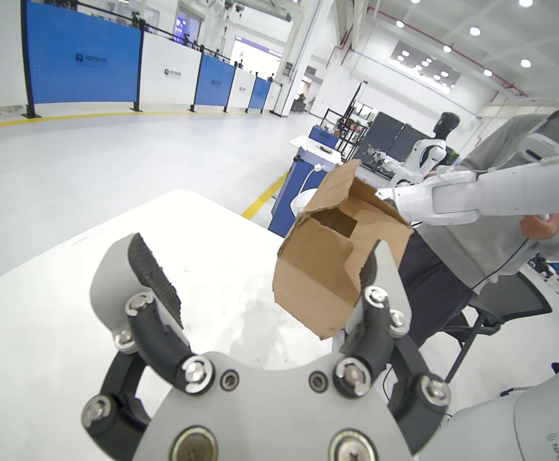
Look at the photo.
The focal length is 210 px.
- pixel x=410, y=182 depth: 2.125 meters
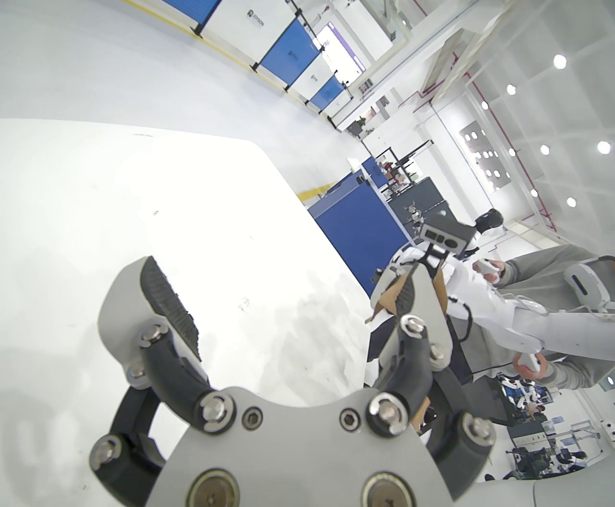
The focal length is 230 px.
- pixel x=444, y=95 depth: 5.905 meters
